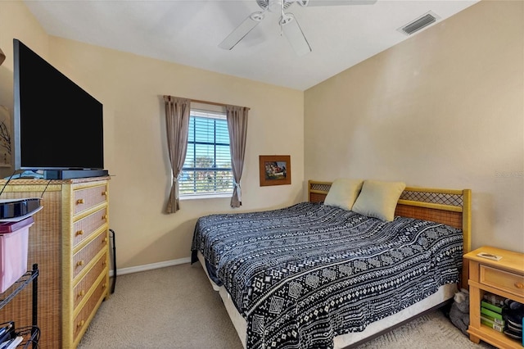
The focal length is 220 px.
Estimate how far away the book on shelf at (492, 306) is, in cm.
165.6
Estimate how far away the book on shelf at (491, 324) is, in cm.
162.8
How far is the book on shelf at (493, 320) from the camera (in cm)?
161.2
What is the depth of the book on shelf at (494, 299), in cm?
170.0
